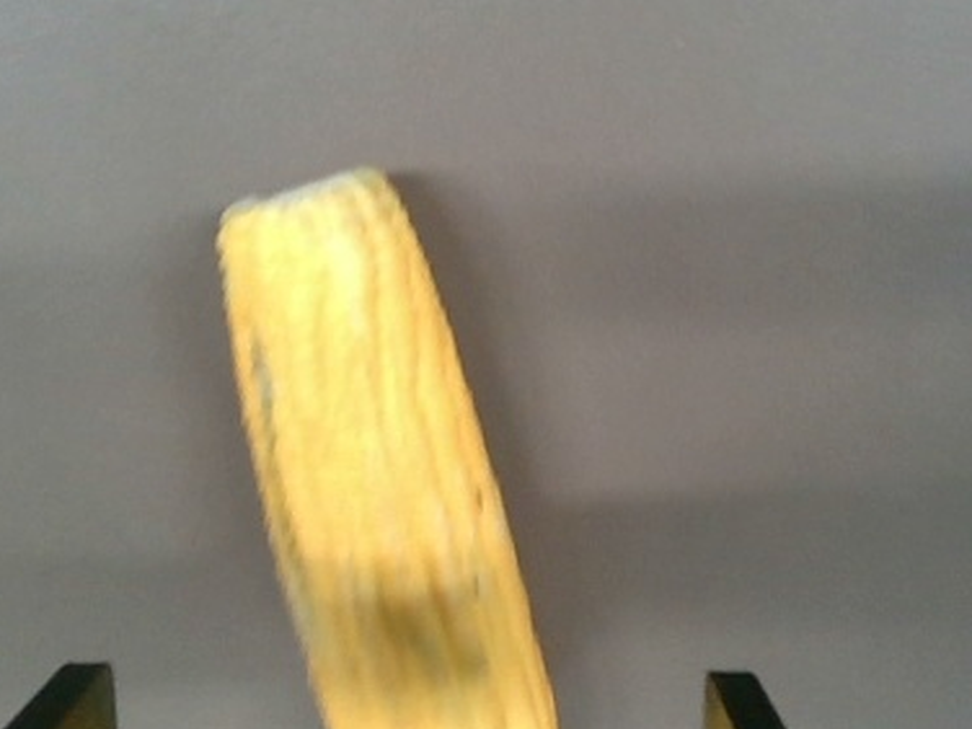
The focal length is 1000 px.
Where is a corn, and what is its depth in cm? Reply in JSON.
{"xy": [370, 466], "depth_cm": 19.2}
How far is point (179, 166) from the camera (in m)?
0.221
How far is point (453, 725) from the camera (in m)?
0.206
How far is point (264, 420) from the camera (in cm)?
19.5
